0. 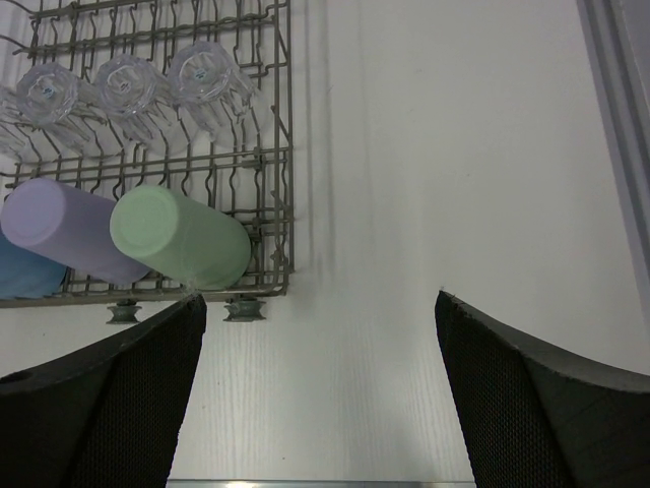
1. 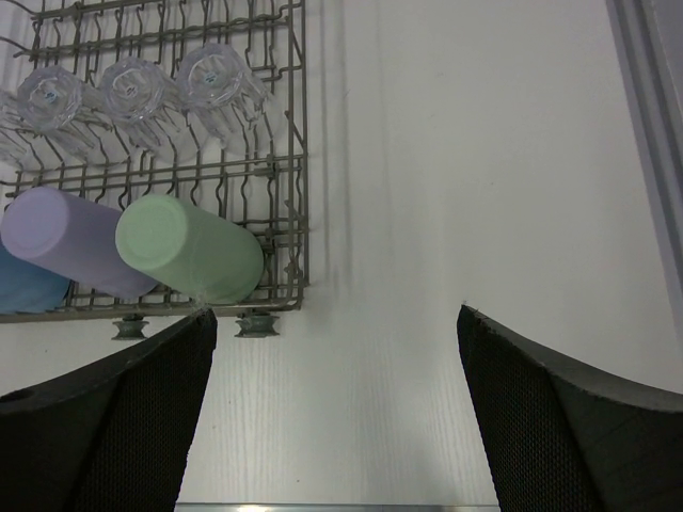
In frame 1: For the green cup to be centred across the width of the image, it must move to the right.
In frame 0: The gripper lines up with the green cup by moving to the left.
